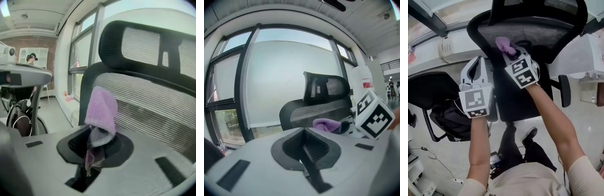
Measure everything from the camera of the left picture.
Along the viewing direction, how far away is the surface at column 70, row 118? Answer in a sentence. From the viewpoint of this photo, the surface at column 70, row 118 is 36.1in away.
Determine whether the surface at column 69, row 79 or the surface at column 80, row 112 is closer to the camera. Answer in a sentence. Of the surface at column 69, row 79 and the surface at column 80, row 112, the lower depth value goes to the surface at column 80, row 112.
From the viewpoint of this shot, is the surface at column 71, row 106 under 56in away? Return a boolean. True
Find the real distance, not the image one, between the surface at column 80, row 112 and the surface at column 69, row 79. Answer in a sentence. Between the surface at column 80, row 112 and the surface at column 69, row 79, the distance is 62.0in.
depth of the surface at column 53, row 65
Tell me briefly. The depth of the surface at column 53, row 65 is 70.8in.
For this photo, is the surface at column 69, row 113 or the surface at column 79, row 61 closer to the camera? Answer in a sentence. Between the surface at column 69, row 113 and the surface at column 79, row 61, the one that comes first in depth is the surface at column 69, row 113.
